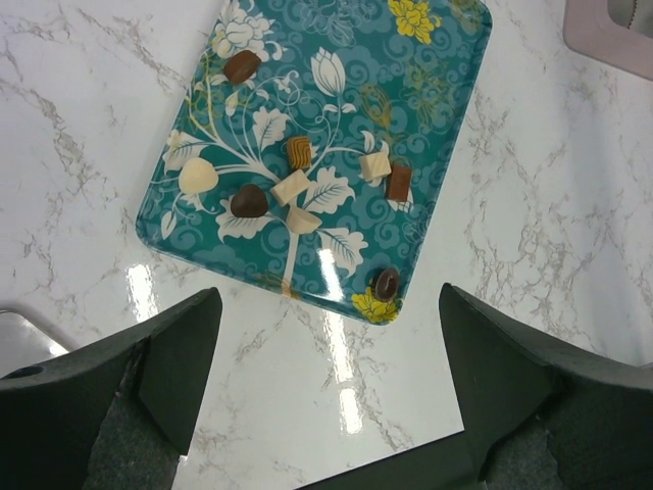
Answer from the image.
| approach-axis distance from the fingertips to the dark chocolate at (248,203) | 17.7 centimetres. |
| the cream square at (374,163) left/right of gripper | Right. |
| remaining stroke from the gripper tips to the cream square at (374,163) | 23.8 centimetres. |
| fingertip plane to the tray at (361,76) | 31.8 centimetres. |
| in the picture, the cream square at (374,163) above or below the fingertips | Above. |
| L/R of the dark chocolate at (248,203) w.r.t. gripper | Left. |
